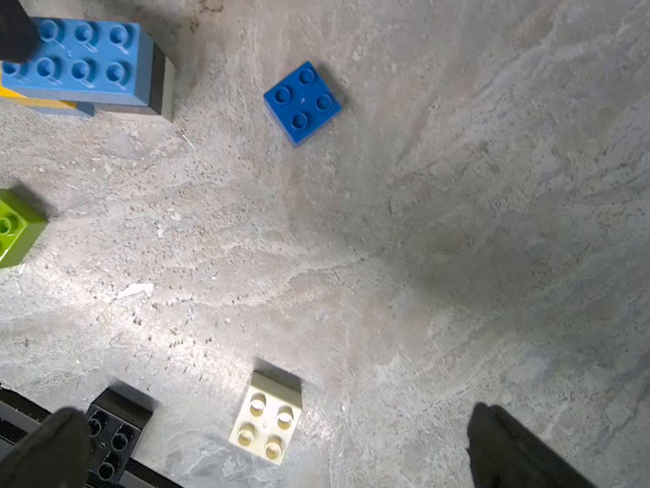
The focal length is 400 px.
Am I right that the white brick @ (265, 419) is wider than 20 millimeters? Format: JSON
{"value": true}
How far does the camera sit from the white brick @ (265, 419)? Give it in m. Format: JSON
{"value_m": 0.221}
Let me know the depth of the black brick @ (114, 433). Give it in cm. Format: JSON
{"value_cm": 21.7}
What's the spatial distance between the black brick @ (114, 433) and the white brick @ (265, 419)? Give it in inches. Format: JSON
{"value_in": 3.3}
